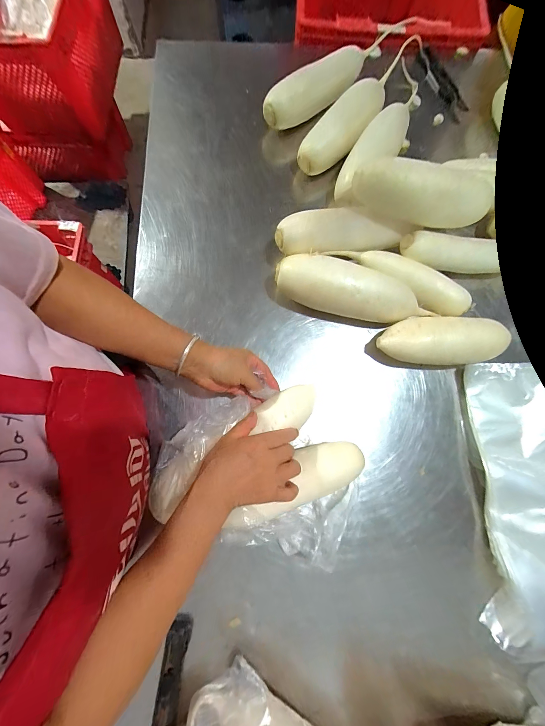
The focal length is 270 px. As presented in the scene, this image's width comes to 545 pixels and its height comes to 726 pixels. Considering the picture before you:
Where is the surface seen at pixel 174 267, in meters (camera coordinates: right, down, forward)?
(-0.185, -0.179, 0.511)

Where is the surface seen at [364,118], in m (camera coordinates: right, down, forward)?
(0.171, -0.455, 0.505)

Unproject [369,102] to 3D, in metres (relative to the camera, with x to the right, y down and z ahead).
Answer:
(0.180, -0.482, 0.502)

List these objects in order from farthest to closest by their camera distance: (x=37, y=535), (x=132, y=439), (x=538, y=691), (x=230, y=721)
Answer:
(x=538, y=691) > (x=230, y=721) > (x=132, y=439) > (x=37, y=535)

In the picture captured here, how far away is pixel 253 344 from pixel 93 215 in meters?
1.320

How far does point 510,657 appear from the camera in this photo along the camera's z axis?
0.378m

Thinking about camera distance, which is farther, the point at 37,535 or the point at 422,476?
the point at 422,476

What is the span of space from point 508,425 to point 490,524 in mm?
154

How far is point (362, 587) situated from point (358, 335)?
1.281 feet

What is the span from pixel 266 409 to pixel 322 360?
0.148 meters

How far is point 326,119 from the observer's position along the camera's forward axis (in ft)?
1.597

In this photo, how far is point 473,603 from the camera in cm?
39.9

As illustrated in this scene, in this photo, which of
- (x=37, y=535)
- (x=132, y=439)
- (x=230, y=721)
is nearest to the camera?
(x=37, y=535)

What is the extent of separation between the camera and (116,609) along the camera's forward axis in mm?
237

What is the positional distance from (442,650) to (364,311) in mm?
506

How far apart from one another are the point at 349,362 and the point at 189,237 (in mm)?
374

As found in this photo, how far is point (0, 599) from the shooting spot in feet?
0.444

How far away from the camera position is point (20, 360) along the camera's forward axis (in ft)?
0.532

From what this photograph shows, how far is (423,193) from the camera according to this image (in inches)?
15.76

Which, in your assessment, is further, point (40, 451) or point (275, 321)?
point (275, 321)

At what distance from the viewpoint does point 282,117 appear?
532 millimetres

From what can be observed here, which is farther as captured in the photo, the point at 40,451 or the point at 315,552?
the point at 315,552

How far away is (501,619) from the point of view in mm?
388
